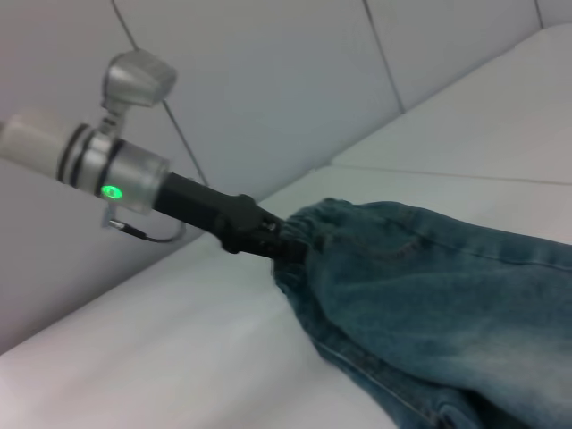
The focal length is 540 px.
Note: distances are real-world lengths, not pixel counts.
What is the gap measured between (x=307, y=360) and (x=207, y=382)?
0.316 ft

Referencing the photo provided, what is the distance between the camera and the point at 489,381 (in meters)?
0.334

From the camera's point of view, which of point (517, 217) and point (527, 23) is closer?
point (517, 217)

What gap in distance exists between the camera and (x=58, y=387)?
0.591 m

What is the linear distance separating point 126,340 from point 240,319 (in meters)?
0.161

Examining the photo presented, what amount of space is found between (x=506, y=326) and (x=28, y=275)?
25.46 inches

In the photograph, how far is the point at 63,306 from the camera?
2.603ft

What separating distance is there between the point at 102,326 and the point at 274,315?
28.7 centimetres

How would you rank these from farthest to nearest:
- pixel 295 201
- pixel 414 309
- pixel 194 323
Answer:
pixel 295 201 > pixel 194 323 > pixel 414 309

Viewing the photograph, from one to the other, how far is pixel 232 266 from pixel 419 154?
1.015 feet

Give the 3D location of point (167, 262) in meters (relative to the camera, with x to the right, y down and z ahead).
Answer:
(-0.188, 0.070, 0.820)

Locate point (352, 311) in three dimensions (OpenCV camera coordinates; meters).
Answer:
(0.051, 0.081, 0.459)

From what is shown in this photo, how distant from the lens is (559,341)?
0.341 m

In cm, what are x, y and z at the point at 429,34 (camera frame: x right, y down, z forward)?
(24.2, -32.0, 96.0)

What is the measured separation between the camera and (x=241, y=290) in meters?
0.616

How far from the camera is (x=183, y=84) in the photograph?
31.99 inches

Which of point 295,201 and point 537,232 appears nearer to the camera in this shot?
point 537,232

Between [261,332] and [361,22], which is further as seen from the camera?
[361,22]

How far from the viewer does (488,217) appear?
520 millimetres

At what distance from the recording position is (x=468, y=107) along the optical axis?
33.46 inches

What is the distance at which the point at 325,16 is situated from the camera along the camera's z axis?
884 millimetres

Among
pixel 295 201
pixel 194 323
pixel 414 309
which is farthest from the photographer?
pixel 295 201

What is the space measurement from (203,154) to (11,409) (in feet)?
1.407
